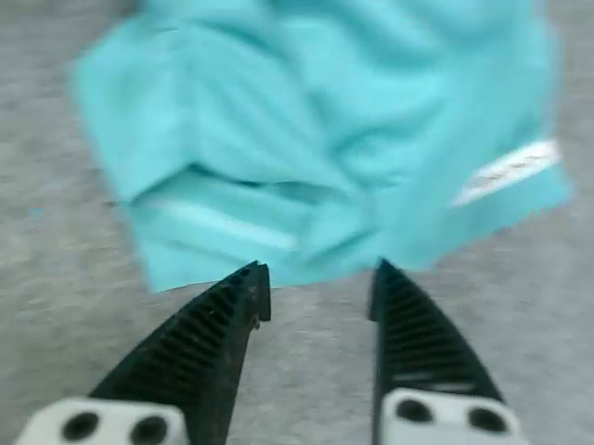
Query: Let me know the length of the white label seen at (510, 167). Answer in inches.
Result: 2.1 inches
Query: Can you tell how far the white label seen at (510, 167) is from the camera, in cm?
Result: 21.2 centimeters
